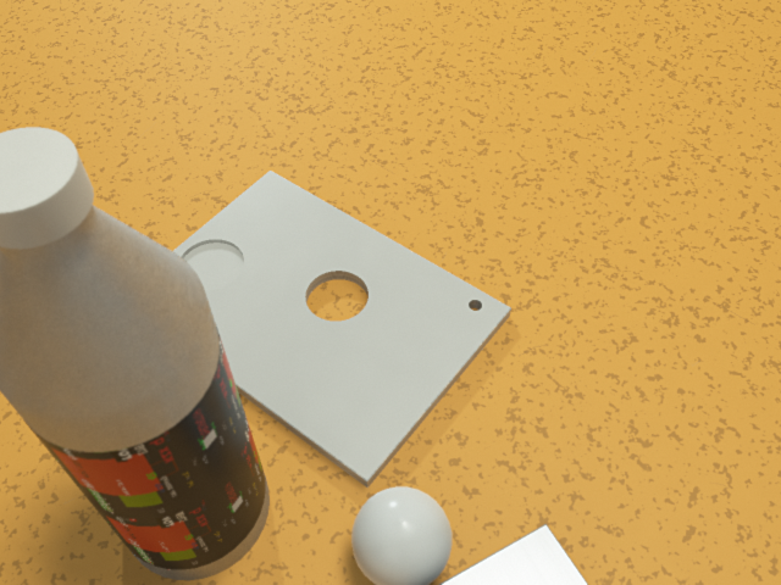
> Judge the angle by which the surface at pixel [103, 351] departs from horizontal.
64°
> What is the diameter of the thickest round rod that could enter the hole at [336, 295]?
1.4in
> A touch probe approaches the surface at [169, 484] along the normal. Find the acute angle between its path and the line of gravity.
90°
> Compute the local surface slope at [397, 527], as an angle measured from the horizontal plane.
9°
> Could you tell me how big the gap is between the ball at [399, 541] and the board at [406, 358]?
0.6in
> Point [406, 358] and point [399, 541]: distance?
4.4in
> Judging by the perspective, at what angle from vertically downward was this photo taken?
37°
